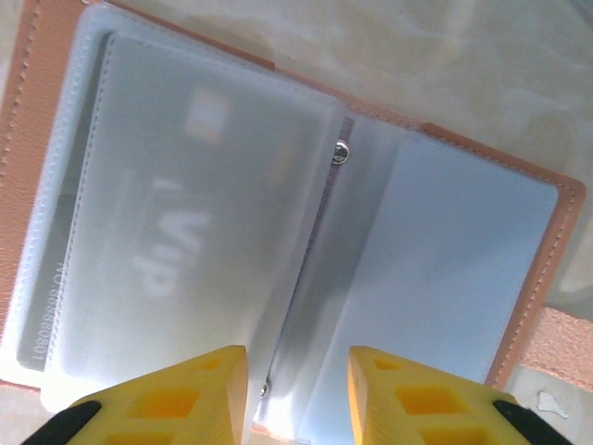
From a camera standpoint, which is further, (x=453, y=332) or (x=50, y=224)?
(x=453, y=332)

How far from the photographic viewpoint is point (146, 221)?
9.1 centimetres

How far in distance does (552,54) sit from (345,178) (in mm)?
76

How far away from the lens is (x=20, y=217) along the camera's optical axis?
96 millimetres

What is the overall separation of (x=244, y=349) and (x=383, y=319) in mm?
41

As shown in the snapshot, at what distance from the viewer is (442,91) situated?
10.6 cm

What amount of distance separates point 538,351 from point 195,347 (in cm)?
11.4

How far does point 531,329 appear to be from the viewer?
0.400ft

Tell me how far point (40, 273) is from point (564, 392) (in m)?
0.172

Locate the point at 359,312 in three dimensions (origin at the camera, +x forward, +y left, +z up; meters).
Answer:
(0.104, -0.018, -0.025)

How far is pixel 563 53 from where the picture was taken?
10.9 cm

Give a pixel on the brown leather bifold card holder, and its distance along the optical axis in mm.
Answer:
[463,250], 106 mm

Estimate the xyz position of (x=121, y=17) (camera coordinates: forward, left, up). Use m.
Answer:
(0.084, 0.041, 0.049)

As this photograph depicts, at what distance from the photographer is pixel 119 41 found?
8.4cm

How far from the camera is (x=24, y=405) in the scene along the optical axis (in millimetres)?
104

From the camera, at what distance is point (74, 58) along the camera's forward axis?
0.085 meters
